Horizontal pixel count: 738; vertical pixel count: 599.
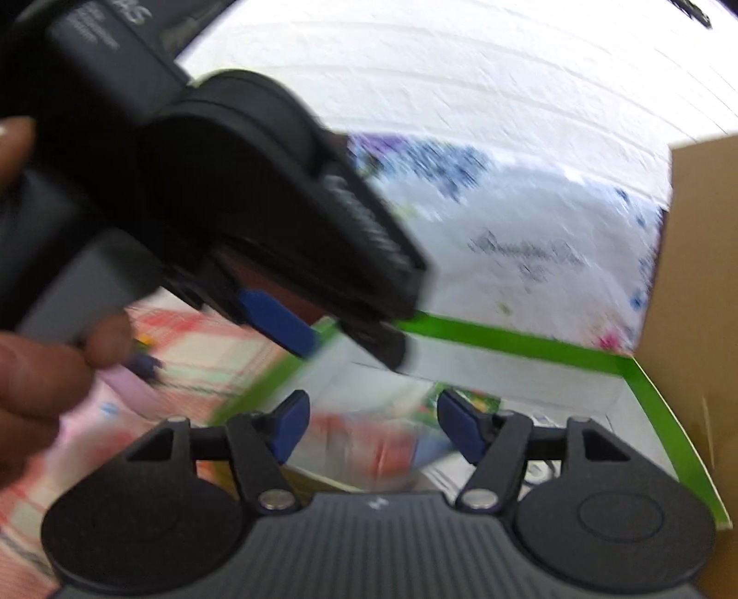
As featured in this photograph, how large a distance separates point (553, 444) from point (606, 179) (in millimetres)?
483

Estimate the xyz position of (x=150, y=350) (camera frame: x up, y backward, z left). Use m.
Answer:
(-0.034, -0.315, 0.248)

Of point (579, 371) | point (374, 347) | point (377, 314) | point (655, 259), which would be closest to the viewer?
point (377, 314)

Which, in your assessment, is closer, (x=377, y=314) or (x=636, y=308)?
(x=377, y=314)

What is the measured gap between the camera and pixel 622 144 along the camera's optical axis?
370 mm

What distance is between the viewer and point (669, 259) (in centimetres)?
21.5

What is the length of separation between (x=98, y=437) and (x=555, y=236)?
0.512 metres

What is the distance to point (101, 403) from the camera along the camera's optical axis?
17.1 cm

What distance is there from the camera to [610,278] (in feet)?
1.355

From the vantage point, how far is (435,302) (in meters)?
0.430

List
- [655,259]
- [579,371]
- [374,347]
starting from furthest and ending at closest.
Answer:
1. [655,259]
2. [579,371]
3. [374,347]

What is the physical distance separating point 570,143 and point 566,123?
0.030 meters

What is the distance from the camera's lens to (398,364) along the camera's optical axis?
14.6 cm

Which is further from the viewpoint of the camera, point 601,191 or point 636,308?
point 636,308

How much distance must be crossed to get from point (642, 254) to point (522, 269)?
0.710 ft

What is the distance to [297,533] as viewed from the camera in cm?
4.7

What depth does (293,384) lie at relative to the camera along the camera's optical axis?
0.231 metres

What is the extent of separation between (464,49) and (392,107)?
0.447 feet

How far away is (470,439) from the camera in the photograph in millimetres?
101

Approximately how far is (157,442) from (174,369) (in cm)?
25.7

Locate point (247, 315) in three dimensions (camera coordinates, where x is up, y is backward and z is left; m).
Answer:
(0.002, -0.166, 0.066)

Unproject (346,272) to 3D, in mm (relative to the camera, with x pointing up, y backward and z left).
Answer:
(12, -91, 8)
